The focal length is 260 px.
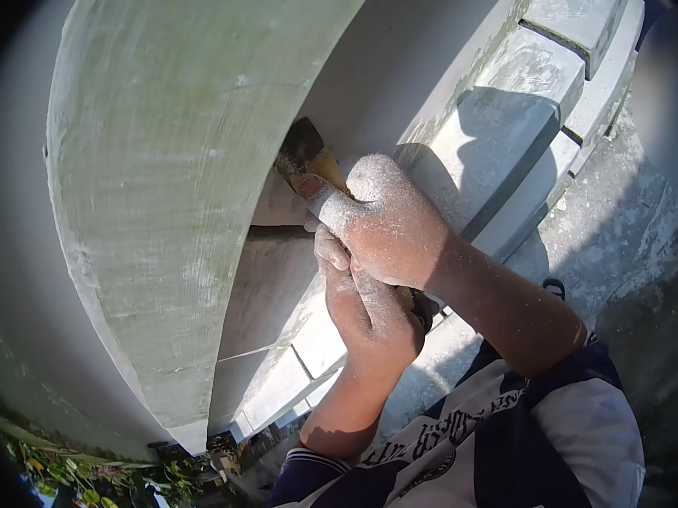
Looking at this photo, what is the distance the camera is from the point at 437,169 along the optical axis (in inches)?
9.59

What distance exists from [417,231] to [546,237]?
1.147 meters

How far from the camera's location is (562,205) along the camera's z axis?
0.814m

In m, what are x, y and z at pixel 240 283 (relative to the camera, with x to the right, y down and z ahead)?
(-0.103, 0.030, 0.256)

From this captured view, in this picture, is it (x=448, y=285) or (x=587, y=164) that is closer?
(x=448, y=285)

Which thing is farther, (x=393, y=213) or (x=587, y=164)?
(x=587, y=164)

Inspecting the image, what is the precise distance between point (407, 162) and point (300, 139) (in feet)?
0.431

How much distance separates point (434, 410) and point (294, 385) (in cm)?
27.7

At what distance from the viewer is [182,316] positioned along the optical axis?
109mm

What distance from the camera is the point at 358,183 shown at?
158 millimetres

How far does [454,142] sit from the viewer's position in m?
0.228

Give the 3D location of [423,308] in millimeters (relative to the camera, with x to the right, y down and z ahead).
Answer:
(68, 44, 200)

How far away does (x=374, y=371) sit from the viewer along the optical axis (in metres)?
0.190

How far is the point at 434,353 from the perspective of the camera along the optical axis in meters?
1.318

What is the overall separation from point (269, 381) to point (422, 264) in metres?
0.570

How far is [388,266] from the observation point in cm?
14.5

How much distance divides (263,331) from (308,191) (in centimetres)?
27.6

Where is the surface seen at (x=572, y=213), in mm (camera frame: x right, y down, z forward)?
(1011, -181, 779)

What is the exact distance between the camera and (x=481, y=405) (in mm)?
307

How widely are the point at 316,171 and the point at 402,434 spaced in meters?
0.343
